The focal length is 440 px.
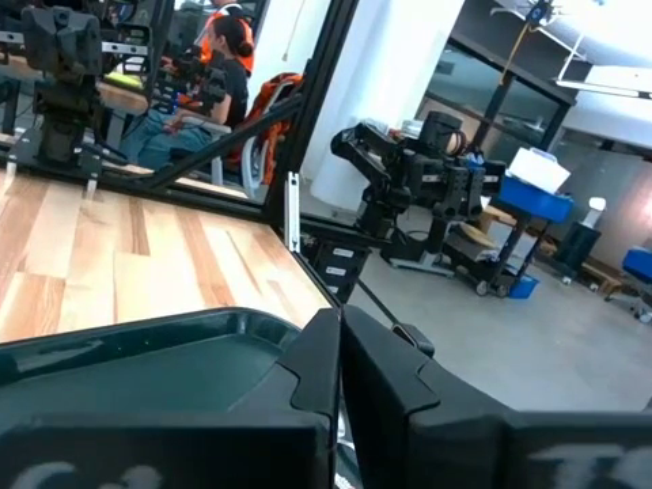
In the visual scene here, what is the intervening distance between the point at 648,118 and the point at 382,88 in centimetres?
306.1

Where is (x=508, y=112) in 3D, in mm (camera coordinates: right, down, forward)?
(2165, -1578, 5394)

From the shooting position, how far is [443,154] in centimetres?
84.9

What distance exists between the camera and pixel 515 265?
13.523 ft

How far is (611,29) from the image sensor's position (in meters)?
4.80

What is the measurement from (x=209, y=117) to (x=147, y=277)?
173.8 centimetres

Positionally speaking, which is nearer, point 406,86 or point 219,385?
point 219,385

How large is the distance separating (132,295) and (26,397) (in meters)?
0.17

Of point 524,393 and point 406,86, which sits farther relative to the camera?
point 406,86

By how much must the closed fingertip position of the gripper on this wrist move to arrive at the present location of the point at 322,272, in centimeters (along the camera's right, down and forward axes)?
(-1.2, 3.8, 80.0)

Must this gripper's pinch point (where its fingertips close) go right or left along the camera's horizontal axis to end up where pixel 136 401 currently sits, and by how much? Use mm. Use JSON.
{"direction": "left", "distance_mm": 141}

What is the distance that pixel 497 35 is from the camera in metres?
5.09

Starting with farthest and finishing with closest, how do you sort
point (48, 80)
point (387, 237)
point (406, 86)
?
point (406, 86) > point (387, 237) > point (48, 80)

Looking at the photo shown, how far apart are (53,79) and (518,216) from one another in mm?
3633

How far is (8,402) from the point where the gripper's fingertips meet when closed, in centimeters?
27.0

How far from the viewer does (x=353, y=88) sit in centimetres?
442.4

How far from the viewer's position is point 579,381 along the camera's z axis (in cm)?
306.8

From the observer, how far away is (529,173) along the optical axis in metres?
3.55

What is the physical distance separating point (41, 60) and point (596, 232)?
5.79 meters

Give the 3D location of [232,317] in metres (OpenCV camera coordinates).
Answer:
(-0.092, 0.071, 0.426)

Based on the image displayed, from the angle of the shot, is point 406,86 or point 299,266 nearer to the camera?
point 299,266

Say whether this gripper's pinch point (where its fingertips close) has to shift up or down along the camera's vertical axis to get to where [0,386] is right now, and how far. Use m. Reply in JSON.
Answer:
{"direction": "down", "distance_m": 0.074}

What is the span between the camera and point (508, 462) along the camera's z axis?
0.04 meters

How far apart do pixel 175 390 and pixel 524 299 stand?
15.410ft

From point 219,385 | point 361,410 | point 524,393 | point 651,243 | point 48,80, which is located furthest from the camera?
point 651,243

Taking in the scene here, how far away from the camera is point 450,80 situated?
515.4 cm

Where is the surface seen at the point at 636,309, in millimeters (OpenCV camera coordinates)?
(3531, 740, 5221)
